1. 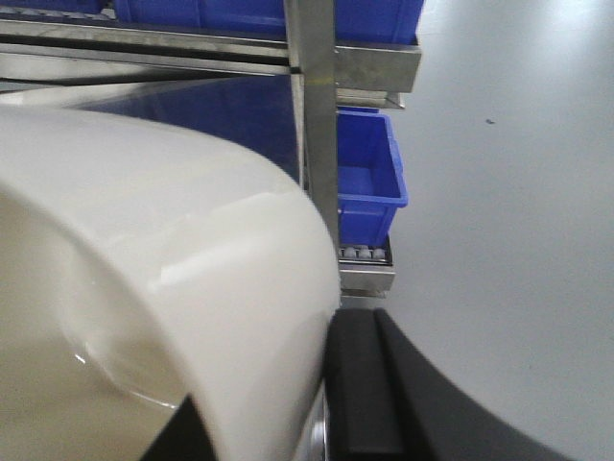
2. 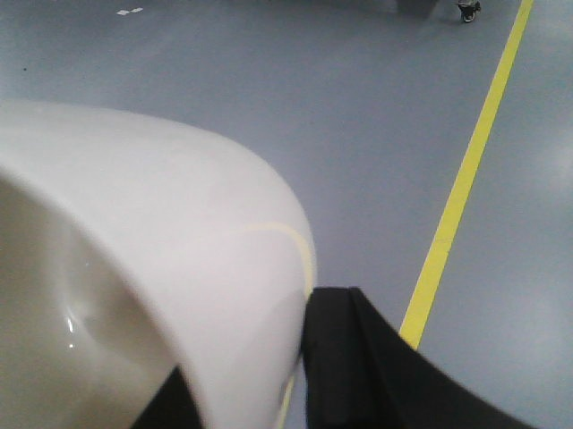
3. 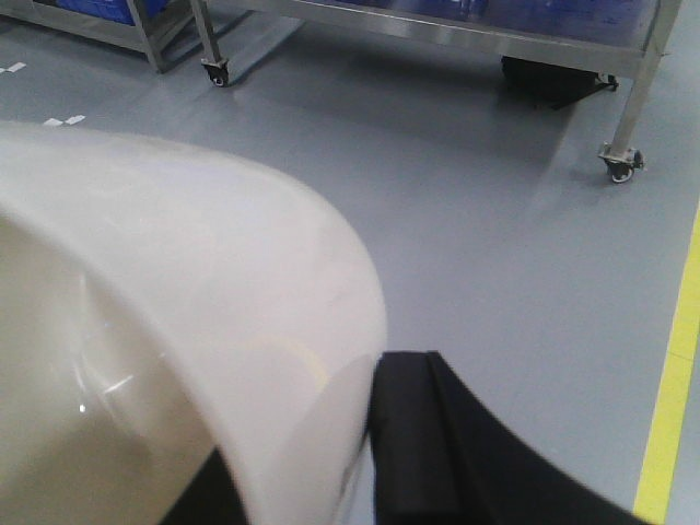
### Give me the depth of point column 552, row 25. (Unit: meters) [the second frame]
2.12 meters.

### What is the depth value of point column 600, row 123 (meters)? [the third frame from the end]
1.75 meters.

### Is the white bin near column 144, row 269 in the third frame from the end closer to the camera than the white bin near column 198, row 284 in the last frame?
Yes.

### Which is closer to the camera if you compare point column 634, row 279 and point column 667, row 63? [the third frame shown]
Point column 634, row 279.

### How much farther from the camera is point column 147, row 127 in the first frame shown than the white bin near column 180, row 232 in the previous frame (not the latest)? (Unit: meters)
0.02 meters.

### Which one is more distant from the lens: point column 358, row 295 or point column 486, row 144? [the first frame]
Point column 486, row 144.

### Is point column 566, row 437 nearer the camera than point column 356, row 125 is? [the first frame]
Yes.

